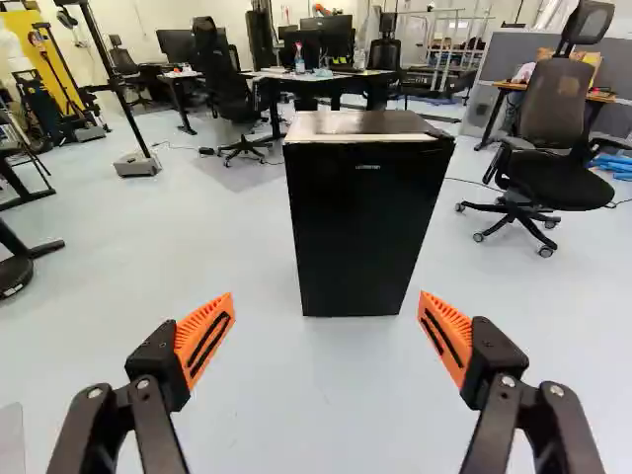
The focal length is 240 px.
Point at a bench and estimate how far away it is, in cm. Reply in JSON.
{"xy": [369, 73], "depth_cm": 229.4}
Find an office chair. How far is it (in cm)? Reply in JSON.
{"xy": [553, 178], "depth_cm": 127.6}
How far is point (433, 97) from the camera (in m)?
5.267
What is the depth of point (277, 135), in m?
3.331
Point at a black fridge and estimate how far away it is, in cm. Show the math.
Location: (369, 221)
Opposite edges: (290, 211), (433, 207)
Span in pixels = sqrt((433 - 290)^2 + (211 - 207)^2) = 143 px
Physical span ≈ 45.7 cm
Distance = focal length * physical span / span in pixels = 240 * 45.7 / 143 = 76.7 cm
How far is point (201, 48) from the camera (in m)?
1.883
